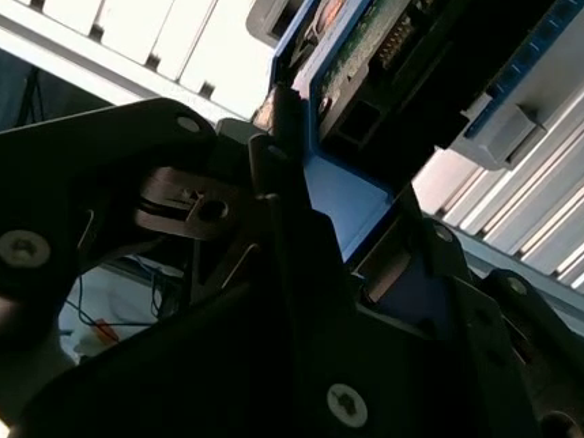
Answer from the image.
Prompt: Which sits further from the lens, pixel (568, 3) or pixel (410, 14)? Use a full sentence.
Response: Comparing pixel (568, 3) and pixel (410, 14), the more distant object is pixel (568, 3).

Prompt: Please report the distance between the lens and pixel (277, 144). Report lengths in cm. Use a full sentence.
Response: As far as I can tell, pixel (277, 144) is 11.8 centimeters from the camera.

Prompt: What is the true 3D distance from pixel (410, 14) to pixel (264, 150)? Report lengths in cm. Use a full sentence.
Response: As the crow flies, pixel (410, 14) to pixel (264, 150) is 4.1 centimeters.

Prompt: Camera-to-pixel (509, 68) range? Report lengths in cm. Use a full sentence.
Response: Pixel (509, 68) appears at a camera distance of 32.5 centimeters.

